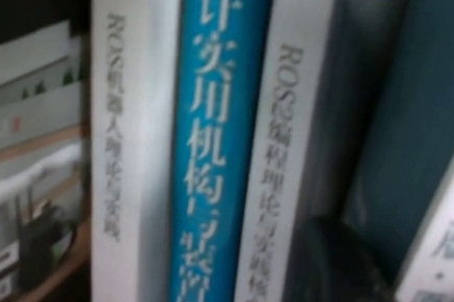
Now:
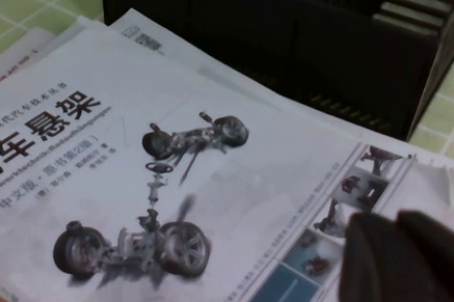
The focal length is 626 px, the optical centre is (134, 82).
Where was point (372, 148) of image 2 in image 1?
out of view
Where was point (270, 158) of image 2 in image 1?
out of view
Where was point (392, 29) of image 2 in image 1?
out of view
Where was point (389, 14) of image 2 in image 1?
out of view
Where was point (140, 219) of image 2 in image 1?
out of view
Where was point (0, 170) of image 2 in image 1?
out of view
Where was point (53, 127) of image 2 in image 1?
out of view
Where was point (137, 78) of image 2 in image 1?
out of view
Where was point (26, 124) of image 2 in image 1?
out of view
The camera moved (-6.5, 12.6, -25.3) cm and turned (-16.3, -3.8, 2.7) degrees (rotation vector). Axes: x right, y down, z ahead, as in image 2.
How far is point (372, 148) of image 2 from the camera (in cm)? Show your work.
Same point in image 1: out of view, so can't triangulate
Depth by eye ≈ 34.1 cm
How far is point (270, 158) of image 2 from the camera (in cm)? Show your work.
Same point in image 1: out of view, so can't triangulate
Depth by eye ≈ 34.3 cm
